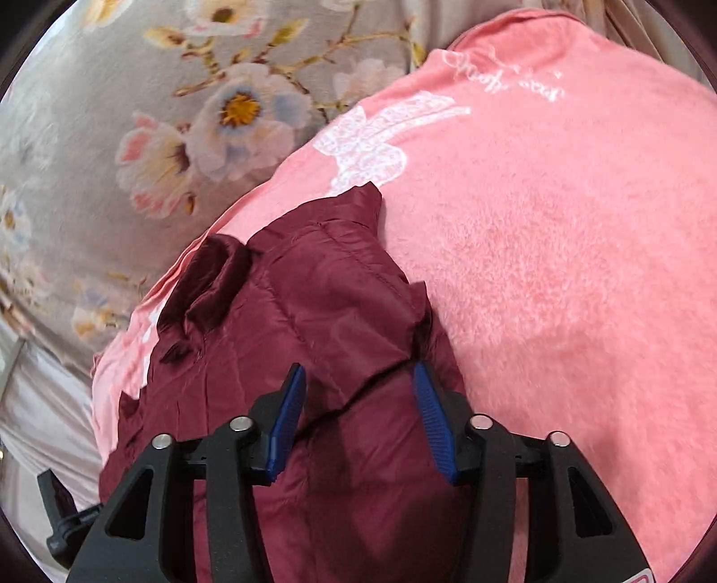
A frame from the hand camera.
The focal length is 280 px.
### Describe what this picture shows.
A gripper with blue pads is held over a maroon garment lying on a pink blanket, with a floral-patterned fabric behind it.

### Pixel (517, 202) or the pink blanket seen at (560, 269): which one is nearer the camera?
The pink blanket seen at (560, 269).

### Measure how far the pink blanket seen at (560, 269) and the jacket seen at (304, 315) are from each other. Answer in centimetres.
Around 14.3 cm.

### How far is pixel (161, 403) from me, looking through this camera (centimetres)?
Around 28.6 cm.

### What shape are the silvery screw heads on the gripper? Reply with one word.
Round

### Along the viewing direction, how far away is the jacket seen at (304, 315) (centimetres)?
Around 16.1 cm.

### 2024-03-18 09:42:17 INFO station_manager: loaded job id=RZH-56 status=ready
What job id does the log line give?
The job id is RZH-56.

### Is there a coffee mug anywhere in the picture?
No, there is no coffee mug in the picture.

